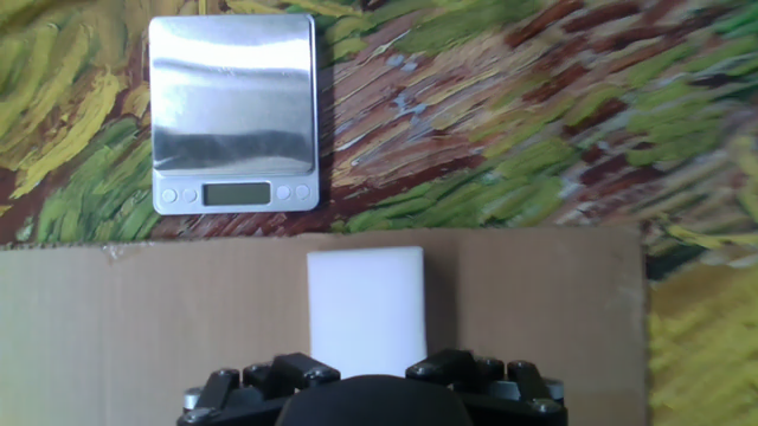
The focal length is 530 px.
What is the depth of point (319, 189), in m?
0.35
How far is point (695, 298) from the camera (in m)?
0.35
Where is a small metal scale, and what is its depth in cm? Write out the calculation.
Location: (232, 113)
Edges: (152, 116), (316, 111)
Apparent size = sqrt((316 - 152)^2 + (116 - 111)^2) = 164 px
True size ≈ 10.3 cm
Distance = focal length * true size / apparent size = 530 * 10.3 / 164 = 33.3 cm
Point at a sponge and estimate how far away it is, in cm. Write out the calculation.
Location: (367, 310)
Edges: (310, 315), (424, 310)
Apparent size = sqrt((424 - 310)^2 + (315 - 310)^2) = 114 px
True size ≈ 6.8 cm
Distance = focal length * true size / apparent size = 530 * 6.8 / 114 = 31.6 cm
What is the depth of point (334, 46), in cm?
34.9
